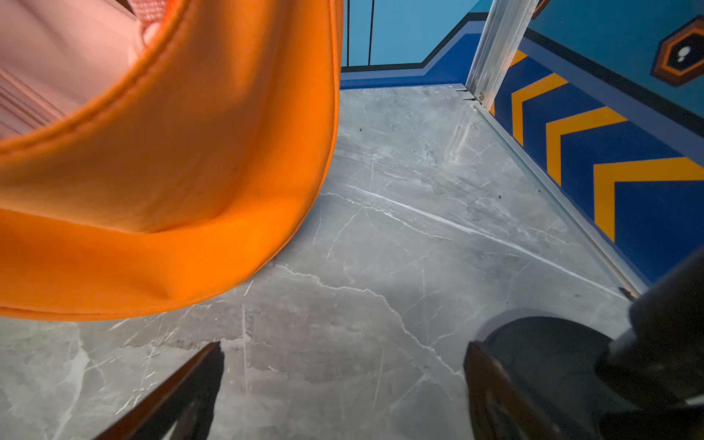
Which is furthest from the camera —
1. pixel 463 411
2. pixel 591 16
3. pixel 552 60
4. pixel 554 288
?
pixel 552 60

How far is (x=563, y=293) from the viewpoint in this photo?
184mm

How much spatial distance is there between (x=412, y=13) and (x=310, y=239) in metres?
0.358

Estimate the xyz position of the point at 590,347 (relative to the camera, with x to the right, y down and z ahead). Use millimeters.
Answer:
(143, 72, 143)

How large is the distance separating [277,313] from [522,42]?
1.537 ft

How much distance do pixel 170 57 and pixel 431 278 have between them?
190 millimetres

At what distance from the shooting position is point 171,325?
0.167 meters

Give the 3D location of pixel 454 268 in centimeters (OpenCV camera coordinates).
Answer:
(8.8, 4.0, 19.6)

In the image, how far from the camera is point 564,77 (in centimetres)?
30.5

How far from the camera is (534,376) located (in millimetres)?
135

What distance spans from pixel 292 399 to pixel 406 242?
133mm

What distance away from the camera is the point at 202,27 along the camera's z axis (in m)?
0.079

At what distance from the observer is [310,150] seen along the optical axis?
0.450ft

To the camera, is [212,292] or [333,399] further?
[212,292]

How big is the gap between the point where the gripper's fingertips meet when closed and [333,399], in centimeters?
6.9

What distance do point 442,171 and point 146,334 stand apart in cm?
28.6

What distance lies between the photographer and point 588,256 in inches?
8.01

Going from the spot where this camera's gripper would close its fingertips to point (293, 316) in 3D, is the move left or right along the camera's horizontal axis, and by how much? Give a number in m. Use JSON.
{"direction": "left", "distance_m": 0.036}

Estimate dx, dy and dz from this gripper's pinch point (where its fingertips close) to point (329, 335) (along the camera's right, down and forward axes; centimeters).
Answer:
(-1.1, 2.4, 7.0)

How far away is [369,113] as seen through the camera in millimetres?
343

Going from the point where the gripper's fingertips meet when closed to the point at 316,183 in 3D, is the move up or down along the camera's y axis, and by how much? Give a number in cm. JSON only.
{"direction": "up", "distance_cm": 6.8}

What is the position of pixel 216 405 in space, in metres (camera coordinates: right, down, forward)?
(-0.073, 0.102, 0.141)

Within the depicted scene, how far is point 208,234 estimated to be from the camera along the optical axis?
0.510 ft

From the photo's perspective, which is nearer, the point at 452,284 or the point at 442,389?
the point at 442,389

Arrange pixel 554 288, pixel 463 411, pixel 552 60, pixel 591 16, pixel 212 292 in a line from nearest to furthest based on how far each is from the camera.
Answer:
pixel 463 411 → pixel 212 292 → pixel 554 288 → pixel 591 16 → pixel 552 60

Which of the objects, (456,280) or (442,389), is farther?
(456,280)

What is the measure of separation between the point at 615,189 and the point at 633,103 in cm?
7.9
